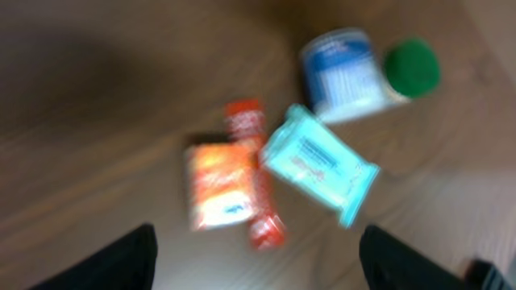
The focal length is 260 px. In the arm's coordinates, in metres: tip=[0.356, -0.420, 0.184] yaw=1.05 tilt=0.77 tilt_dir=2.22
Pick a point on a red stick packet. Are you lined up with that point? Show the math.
Red stick packet: pixel (244, 111)
Where the gripper would land if lowered vertically: (198, 220)
Offset right in the picture ≈ 0.046 m
Offset up in the picture ≈ 0.116 m
Picture right, in the arm's axes = (cos(yaw), sin(yaw)) = (cos(1.05), sin(1.05)) = (0.498, 0.867)
Picture up, in the arm's axes = (-sin(yaw), cos(yaw)) = (-0.867, 0.498)
Move = offset right × picture right + offset up × picture up = 0.046 × (0.498, 0.867) + 0.116 × (-0.867, 0.498) = (-0.078, 0.098) m
New position = tip + move = (0.356, -0.420) + (-0.078, 0.098) = (0.278, -0.322) m
Length of the move = √((-0.078)² + 0.098²) = 0.125 m
Lined up (within 0.02 m)? 0.125 ≥ 0.02, so no
